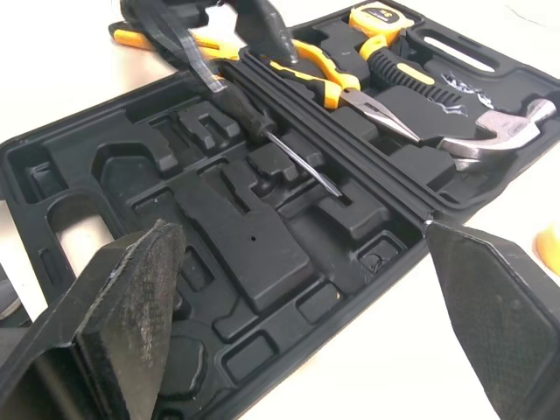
(1) please estimate depth for the point at column 461, row 304
Report lengths in cm.
Solution: 8 centimetres
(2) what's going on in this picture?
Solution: an open black tool case sits on a white surface with a hammer, pliers, a tape measure and a screwdriver in it, seen from between two dark gripper fingers.
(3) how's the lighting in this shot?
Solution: it's bright, with the white surface looking washed out in places.
(4) The point at column 522, row 40 — depth (cm)?
Solution: 38 centimetres
(5) From the camera, how far is the point at column 297, row 157 (cm)?
Solution: 23 centimetres
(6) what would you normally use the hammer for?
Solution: it's for driving in nails and pulling them out.
